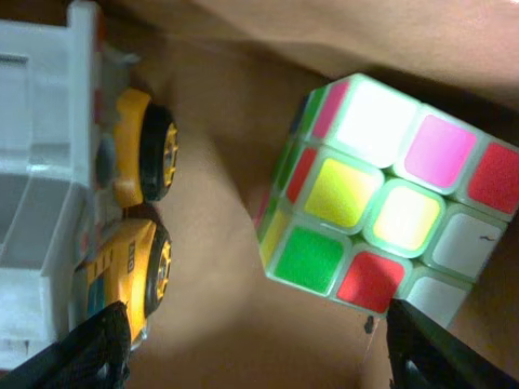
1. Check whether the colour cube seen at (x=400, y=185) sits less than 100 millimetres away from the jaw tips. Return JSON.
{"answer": true}
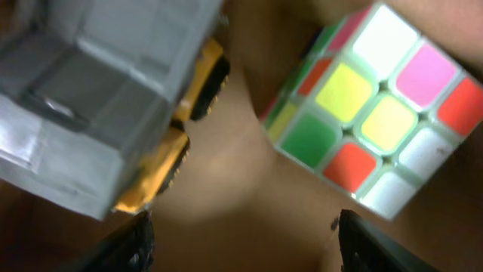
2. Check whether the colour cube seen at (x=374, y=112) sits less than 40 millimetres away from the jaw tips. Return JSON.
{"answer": false}
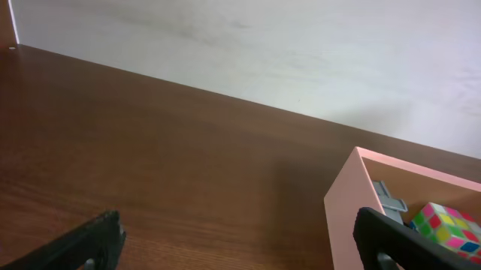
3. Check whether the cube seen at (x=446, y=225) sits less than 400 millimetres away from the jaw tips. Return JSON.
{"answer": true}
